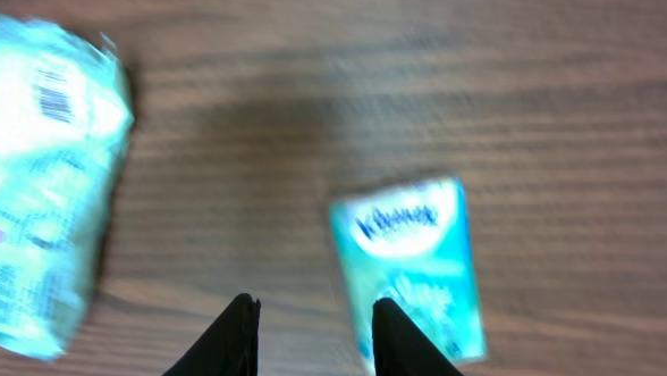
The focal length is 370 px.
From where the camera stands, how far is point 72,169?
0.136 meters

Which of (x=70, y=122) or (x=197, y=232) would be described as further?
(x=197, y=232)

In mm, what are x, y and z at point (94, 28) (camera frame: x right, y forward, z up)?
(-100, 148, 66)

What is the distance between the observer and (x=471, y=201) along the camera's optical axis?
16.6cm

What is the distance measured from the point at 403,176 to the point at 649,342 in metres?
0.145

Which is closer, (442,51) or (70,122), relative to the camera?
(70,122)

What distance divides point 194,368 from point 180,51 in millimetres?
132

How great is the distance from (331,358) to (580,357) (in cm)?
11.9

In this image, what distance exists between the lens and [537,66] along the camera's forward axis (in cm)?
15.9

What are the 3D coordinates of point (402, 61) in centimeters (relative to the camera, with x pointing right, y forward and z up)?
(2.9, 15.6, 5.4)

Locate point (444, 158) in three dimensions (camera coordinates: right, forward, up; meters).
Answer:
(0.049, 0.163, 0.013)

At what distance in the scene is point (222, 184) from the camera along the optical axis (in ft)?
0.524

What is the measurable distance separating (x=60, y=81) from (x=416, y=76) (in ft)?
0.453

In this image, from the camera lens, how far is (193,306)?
0.546 ft

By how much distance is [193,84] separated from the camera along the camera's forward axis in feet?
0.503

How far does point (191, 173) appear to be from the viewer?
158mm

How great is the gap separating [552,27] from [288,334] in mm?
179

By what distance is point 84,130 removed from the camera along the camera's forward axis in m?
0.136

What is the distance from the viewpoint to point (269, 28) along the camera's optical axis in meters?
0.152

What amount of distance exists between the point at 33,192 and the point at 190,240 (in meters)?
0.060

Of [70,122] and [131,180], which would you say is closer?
[70,122]
